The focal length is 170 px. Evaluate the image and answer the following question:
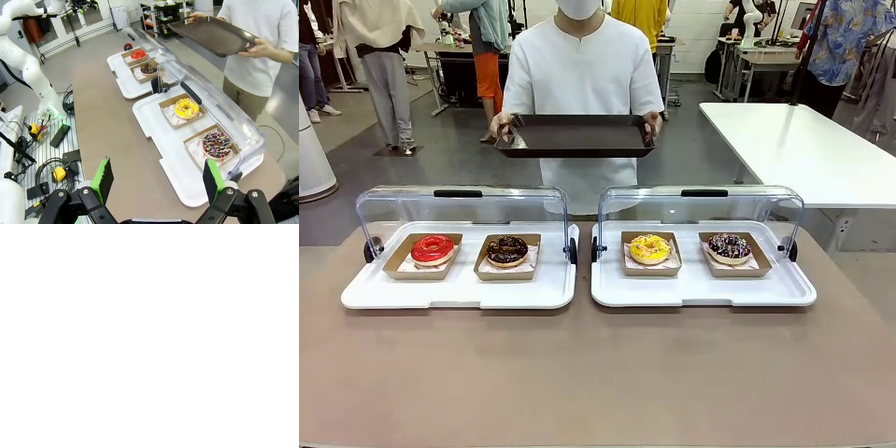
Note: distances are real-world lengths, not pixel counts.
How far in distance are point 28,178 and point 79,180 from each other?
13.50 inches

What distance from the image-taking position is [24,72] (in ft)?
2.280

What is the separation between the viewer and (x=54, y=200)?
79 millimetres

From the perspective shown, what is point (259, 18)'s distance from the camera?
19.43 inches

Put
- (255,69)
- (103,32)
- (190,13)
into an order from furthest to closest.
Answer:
1. (103,32)
2. (190,13)
3. (255,69)

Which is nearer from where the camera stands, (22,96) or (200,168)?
(200,168)

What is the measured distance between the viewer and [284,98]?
1.654 metres

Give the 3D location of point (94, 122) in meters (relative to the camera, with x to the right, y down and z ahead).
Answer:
(-0.236, 0.027, 0.691)

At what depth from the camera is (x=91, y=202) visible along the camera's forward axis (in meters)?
0.082

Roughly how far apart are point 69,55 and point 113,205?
12.311 ft

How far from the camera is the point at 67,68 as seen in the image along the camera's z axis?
2.941 metres

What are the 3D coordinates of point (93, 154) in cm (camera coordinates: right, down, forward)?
(-20.6, 14.1, 58.6)

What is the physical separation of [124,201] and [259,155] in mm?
448

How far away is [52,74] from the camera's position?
2950 millimetres

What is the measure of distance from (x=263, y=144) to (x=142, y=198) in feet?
1.189

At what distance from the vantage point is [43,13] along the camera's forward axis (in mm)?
695

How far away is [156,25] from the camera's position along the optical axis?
9.690 feet

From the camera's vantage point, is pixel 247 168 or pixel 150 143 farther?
pixel 150 143

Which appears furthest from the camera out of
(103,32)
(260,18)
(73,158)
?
(103,32)

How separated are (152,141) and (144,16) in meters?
3.676

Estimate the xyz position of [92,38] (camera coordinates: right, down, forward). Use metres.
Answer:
(-1.468, -1.985, 3.826)

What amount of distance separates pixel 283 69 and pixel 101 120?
2.728 m

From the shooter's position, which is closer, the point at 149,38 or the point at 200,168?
the point at 200,168
